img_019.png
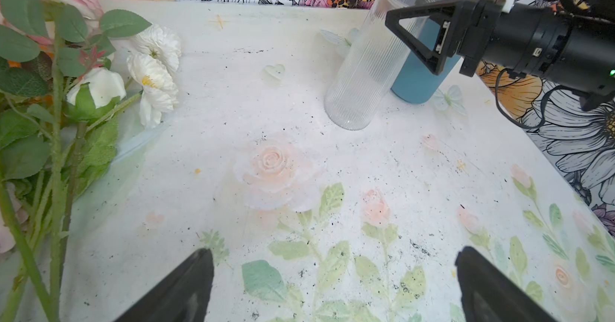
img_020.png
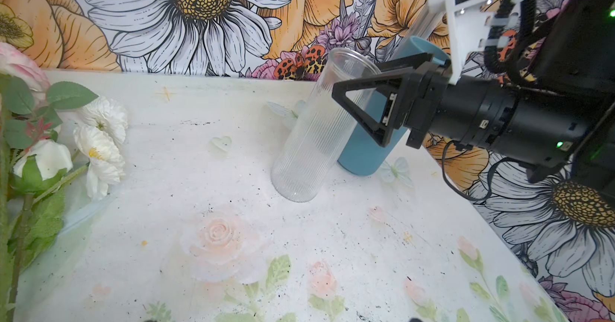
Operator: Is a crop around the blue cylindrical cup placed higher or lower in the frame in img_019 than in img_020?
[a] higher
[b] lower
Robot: [a] higher
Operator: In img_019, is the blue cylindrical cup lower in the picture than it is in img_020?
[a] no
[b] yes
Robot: [a] no
